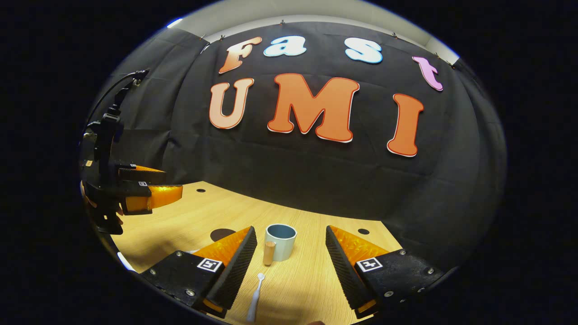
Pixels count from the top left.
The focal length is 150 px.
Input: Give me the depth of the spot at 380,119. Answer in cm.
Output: ~45.4 cm
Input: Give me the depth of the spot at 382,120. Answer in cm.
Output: ~45.1 cm
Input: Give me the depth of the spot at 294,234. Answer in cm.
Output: ~31.5 cm
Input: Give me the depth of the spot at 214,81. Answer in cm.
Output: ~64.4 cm
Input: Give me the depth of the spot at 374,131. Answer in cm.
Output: ~47.5 cm
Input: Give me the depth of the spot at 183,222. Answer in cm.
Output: ~36.0 cm
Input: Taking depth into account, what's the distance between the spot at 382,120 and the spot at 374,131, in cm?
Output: ~6.1 cm
